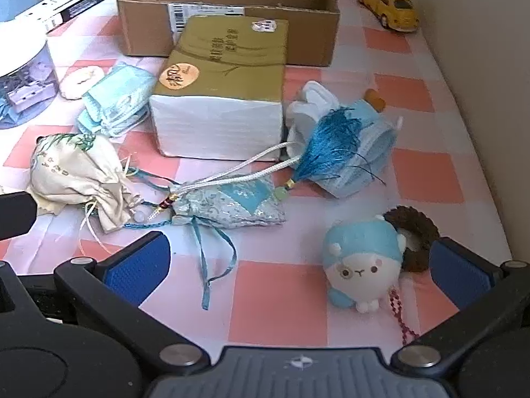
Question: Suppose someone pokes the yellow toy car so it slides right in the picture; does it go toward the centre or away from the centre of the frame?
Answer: away from the centre

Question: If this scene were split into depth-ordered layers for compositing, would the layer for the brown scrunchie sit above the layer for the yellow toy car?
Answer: yes

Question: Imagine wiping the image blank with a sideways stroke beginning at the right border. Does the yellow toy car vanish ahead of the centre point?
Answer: yes

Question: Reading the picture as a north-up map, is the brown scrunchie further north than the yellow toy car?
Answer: no

